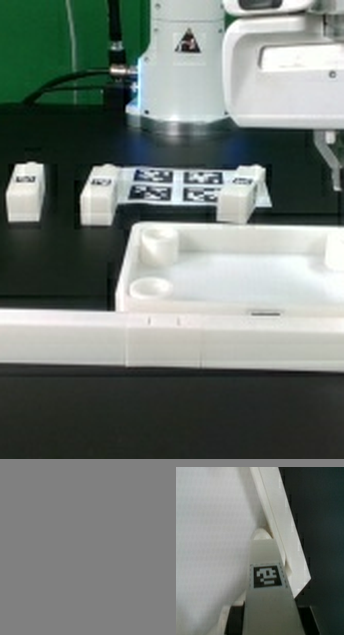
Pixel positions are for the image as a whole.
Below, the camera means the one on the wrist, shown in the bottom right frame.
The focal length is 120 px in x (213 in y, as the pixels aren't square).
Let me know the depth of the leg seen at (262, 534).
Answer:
17 centimetres
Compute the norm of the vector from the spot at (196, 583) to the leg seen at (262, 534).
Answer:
10 centimetres
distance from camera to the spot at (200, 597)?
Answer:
18 centimetres
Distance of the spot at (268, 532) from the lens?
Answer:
18 centimetres
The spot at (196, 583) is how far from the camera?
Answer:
18 centimetres
